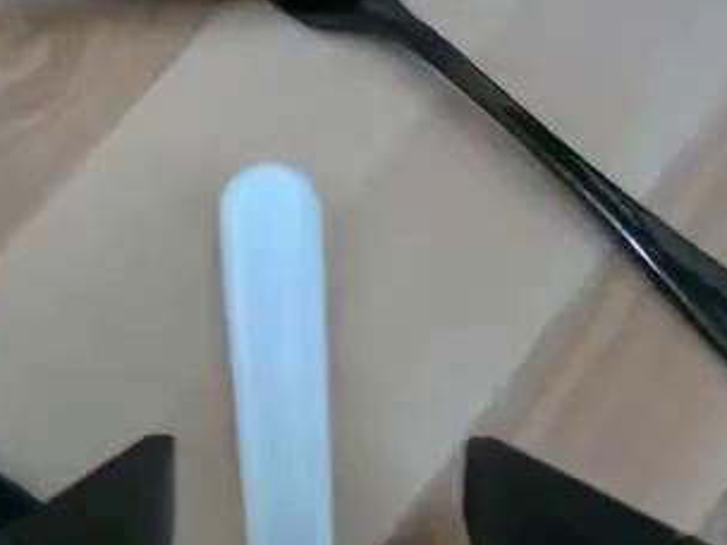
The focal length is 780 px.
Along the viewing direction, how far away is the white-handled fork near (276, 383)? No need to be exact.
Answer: 132mm
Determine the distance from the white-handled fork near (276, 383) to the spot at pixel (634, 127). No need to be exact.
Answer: 86mm
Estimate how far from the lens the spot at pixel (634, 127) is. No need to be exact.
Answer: 161mm
